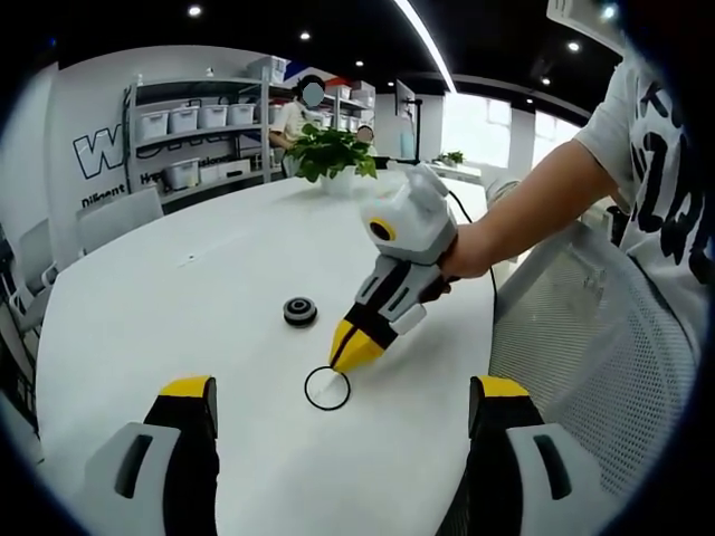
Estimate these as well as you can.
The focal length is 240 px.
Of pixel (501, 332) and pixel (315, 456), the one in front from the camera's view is pixel (315, 456).
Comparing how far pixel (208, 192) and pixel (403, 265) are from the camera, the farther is pixel (208, 192).
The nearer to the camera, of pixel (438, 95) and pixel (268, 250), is pixel (268, 250).
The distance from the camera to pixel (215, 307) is 312 mm.
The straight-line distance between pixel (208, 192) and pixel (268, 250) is 2458 mm.
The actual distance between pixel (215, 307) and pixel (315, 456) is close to 258 mm.
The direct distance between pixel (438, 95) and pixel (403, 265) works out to 6119 mm.
